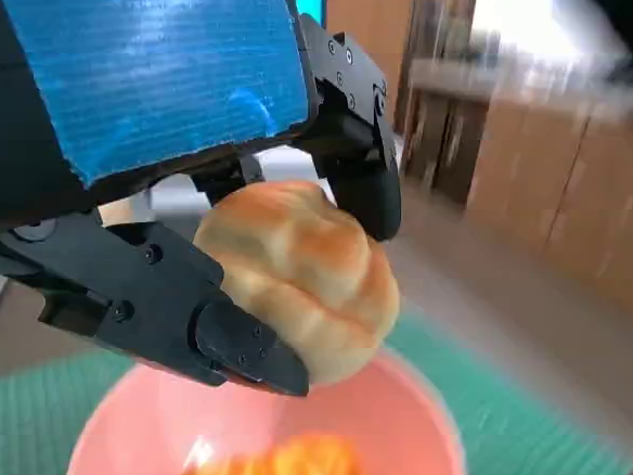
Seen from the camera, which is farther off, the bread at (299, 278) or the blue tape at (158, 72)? The bread.
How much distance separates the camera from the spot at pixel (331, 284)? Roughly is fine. 13 centimeters.
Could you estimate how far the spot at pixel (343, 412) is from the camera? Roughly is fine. 27 centimeters.
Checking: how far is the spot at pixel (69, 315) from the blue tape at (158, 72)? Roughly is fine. 5 centimeters.
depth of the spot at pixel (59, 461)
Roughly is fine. 30 centimeters.
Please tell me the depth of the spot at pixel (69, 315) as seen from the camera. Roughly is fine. 8 centimeters.
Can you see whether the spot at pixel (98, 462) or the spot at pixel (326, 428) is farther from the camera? The spot at pixel (326, 428).
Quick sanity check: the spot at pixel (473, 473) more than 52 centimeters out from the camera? No.
